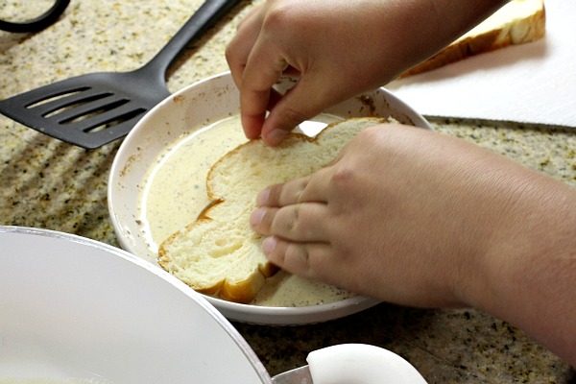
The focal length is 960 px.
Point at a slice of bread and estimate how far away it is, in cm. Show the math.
Pixel: (233, 204)
Edge pixels: (185, 282), (368, 117)
Size in the image = √((368 − 185)² + (282 − 117)²) = 246 px
Actual size ≈ 16.8 cm
Distance from the camera = focal length × actual size / size in the image = 960 × 16.8 / 246 = 65.6 cm
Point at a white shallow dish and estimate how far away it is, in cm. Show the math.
Pixel: (203, 115)
Edge pixels: (116, 156), (427, 127)
Size in the image = √((427 − 116)² + (156 − 127)²) = 312 px
Actual size ≈ 23.1 cm
Distance from the camera = focal length × actual size / size in the image = 960 × 23.1 / 312 = 71.1 cm
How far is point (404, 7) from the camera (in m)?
0.631
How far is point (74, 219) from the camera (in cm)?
68.4
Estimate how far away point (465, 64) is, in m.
0.802
